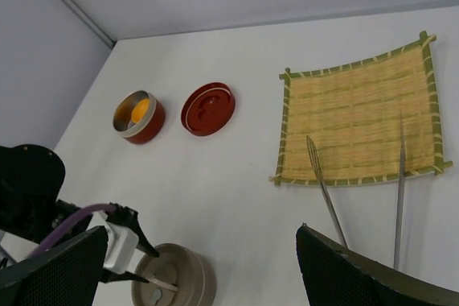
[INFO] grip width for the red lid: 11.2 centimetres
